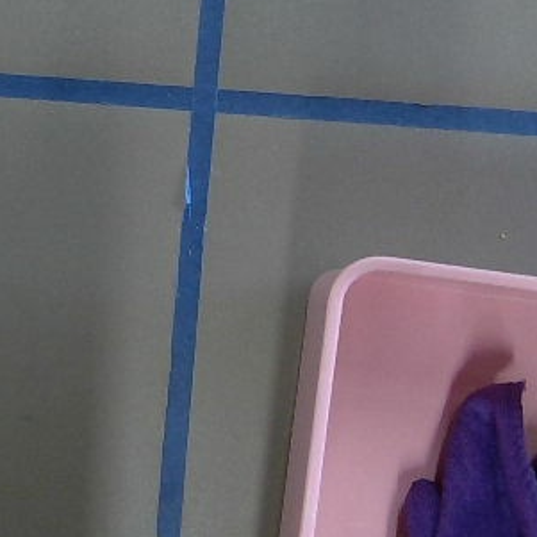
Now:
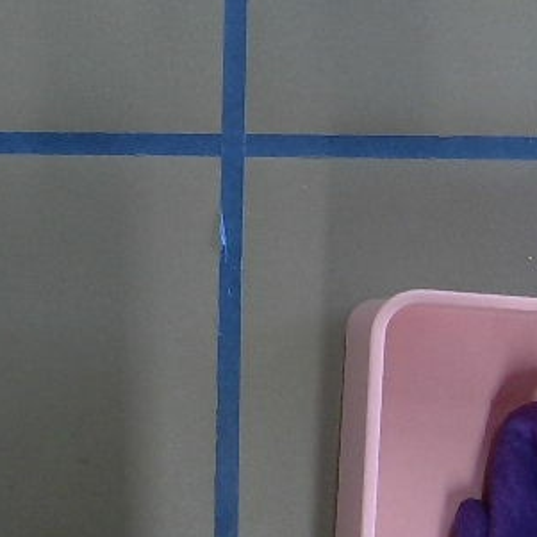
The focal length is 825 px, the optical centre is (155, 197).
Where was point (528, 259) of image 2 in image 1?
[502, 237]
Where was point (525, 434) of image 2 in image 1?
[483, 416]
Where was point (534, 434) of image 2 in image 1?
[493, 417]
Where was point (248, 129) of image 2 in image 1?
[221, 84]
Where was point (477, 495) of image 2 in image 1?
[430, 475]
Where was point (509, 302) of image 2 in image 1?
[475, 274]
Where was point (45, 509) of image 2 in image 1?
out of view
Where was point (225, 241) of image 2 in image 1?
[190, 199]
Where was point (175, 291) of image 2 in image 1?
[134, 248]
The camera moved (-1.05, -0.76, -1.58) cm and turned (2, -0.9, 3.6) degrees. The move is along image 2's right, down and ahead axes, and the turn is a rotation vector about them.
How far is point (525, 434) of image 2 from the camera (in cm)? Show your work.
Same point in image 1: (483, 416)
Lens distortion: small
Corrected for the turn = (483, 416) rotated by (-2, 0.9, -3.6) degrees = (516, 427)
Disparity in x = 516 - 525 = -9 px, too small to triangulate
Estimated depth: about 32.6 cm
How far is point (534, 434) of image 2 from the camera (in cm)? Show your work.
Same point in image 1: (493, 417)
Lens distortion: small
Corrected for the turn = (493, 417) rotated by (-2, 0.9, -3.6) degrees = (526, 427)
Disparity in x = 526 - 534 = -8 px, too small to triangulate
Estimated depth: about 32.3 cm
